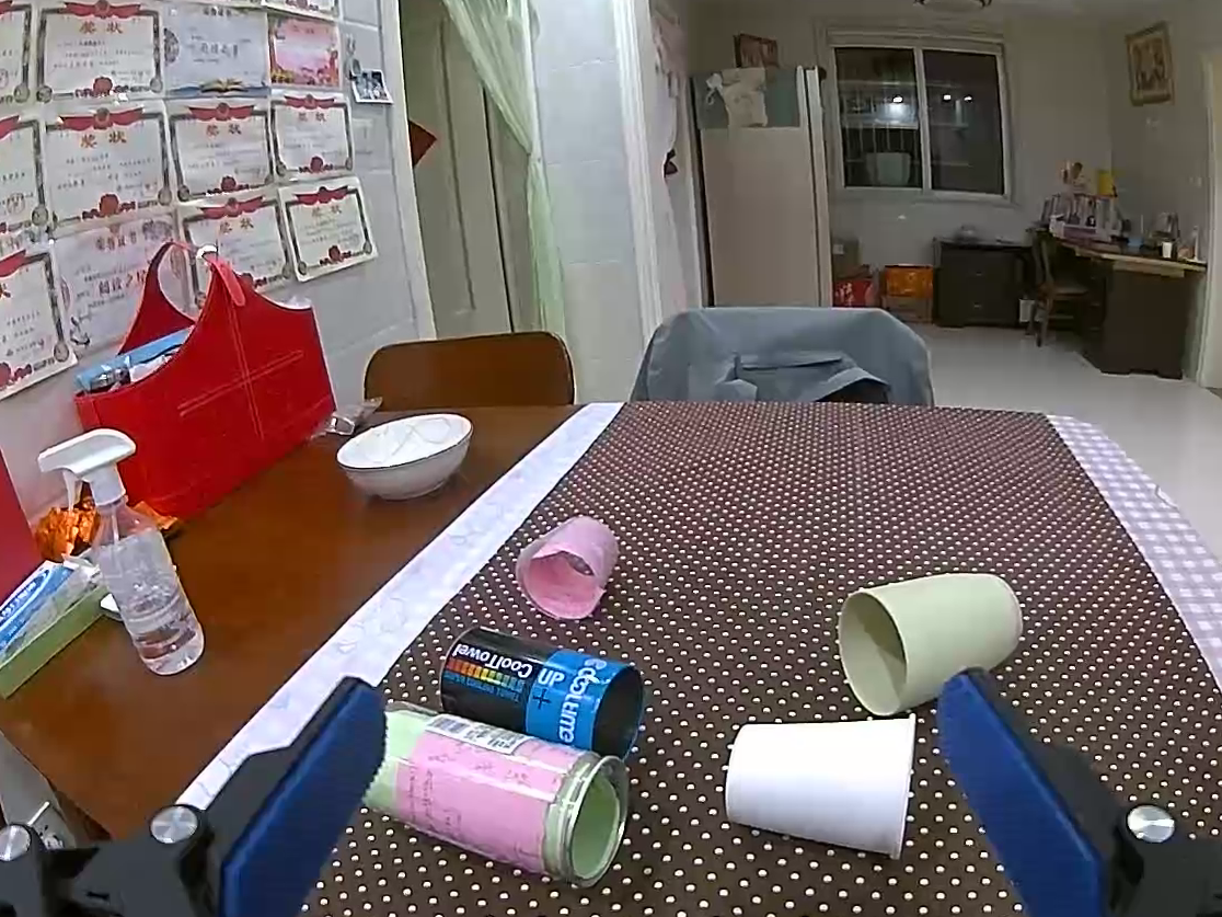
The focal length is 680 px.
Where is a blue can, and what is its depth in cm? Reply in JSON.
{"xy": [543, 691], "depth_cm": 32.9}
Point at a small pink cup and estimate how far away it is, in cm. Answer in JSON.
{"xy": [568, 569], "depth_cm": 47.6}
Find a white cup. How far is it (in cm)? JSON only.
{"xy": [819, 784], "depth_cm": 26.6}
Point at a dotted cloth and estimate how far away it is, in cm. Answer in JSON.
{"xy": [817, 503], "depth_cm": 62.7}
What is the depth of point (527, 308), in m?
2.429
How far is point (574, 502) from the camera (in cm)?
67.9
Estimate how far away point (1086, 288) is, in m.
3.391
